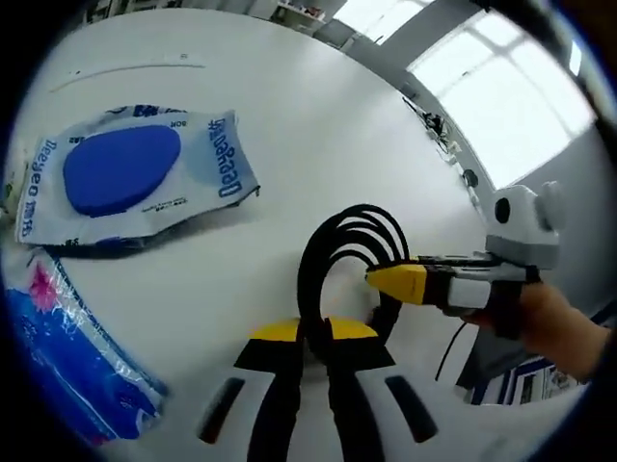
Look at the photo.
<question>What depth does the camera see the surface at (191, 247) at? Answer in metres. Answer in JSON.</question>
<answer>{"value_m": 0.112}</answer>
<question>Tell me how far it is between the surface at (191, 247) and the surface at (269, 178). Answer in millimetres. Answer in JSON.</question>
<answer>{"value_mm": 88}</answer>
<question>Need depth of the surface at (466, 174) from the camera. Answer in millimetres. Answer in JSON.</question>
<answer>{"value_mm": 949}</answer>
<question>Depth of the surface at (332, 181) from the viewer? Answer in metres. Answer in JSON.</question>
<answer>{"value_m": 0.211}</answer>
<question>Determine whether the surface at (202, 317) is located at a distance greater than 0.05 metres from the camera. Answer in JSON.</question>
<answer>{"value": true}</answer>
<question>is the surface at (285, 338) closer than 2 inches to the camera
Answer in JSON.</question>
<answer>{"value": false}</answer>
